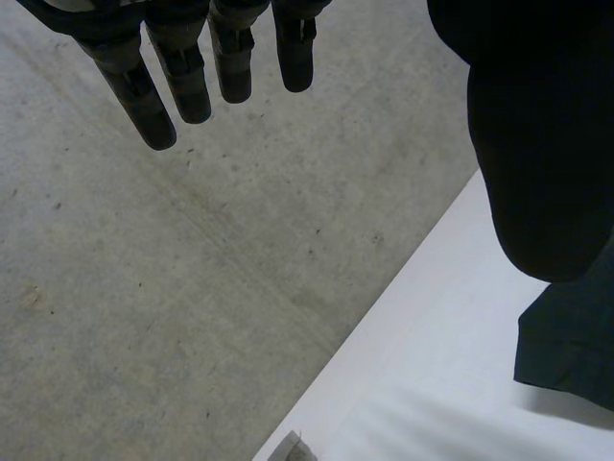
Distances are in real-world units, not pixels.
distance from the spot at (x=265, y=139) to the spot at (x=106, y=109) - 26.5 centimetres
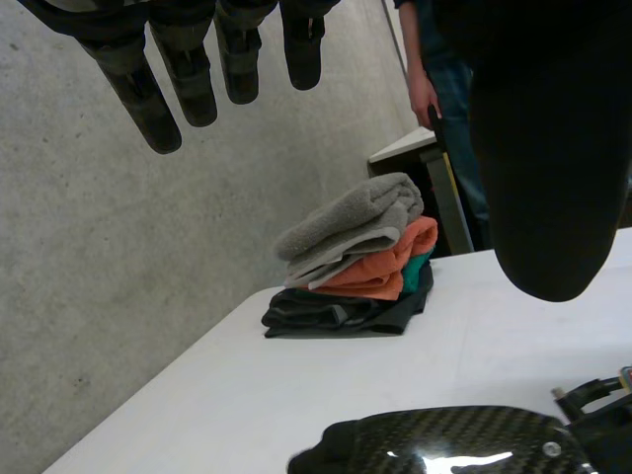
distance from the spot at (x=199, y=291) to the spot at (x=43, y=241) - 31.2 centimetres
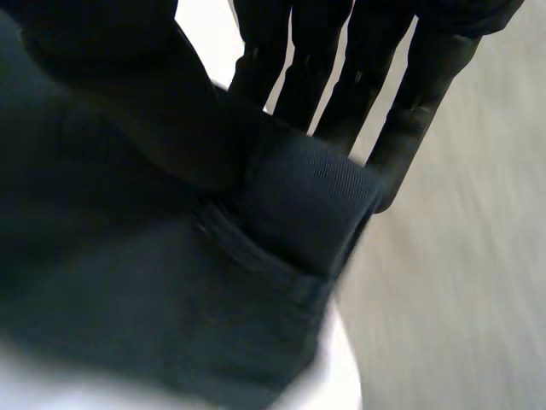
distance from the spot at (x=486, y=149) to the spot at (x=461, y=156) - 3.9 centimetres
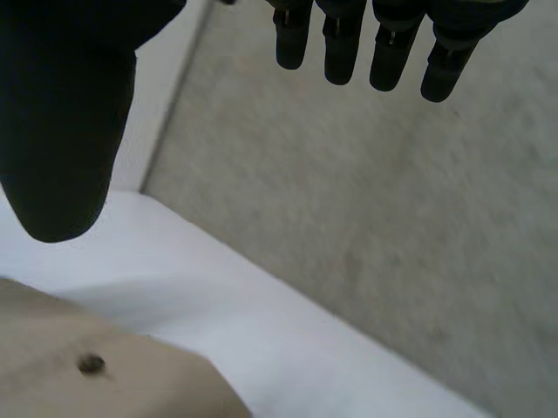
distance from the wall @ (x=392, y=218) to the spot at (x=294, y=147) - 24.8 centimetres
